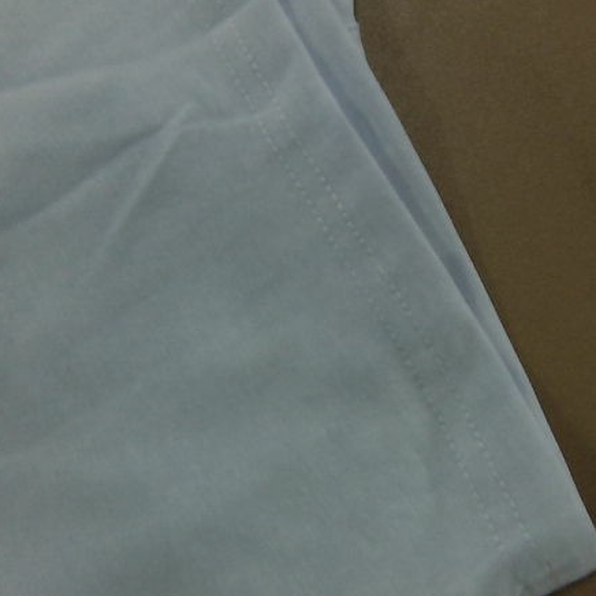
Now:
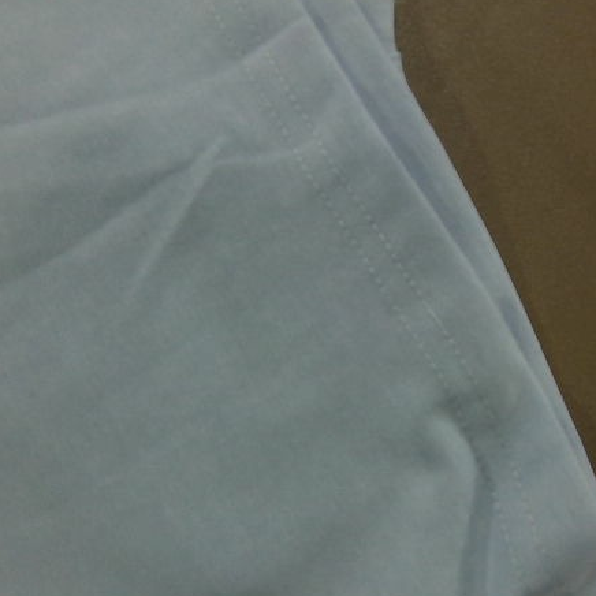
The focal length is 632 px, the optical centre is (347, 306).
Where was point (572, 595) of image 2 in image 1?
[507, 538]
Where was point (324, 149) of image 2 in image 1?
[285, 114]
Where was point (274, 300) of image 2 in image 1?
[234, 255]
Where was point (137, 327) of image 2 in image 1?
[107, 280]
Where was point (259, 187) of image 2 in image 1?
[223, 150]
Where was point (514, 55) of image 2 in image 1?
[469, 25]
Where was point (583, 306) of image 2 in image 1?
[527, 265]
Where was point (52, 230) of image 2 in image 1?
[31, 189]
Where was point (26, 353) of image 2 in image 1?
[5, 303]
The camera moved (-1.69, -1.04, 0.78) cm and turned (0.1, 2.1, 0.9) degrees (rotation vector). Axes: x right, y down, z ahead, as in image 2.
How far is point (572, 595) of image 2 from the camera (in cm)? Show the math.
Same point in image 1: (507, 538)
Lens distortion: small
Corrected for the turn = (507, 538) rotated by (-0.1, -2.1, -0.9) degrees = (486, 535)
Shift in x = 486 - 572 = -86 px
Pixels from centre = 486 - 347 = 139 px
Depth = (focal length · move right - pixels from centre · move ahead) / shift = (632 · (-1.69) - 139 · 0.78) / (-86) = (-1068.08 - 108.42) / (-86) = -1176.5 / (-86) = 13.7 cm
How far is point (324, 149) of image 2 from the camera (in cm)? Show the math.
Same point in image 1: (285, 114)
Lens distortion: small
Corrected for the turn = (285, 114) rotated by (-0.1, -2.1, -0.9) degrees = (259, 116)
Shift in x = 259 - 324 = -65 px
Pixels from centre = 259 - 347 = -88 px
Depth = (focal length · move right - pixels from centre · move ahead) / shift = (632 · (-1.69) - (-88) · 0.78) / (-65) = (-1068.08 - (-68.64)) / (-65) = -999.44 / (-65) = 15.4 cm
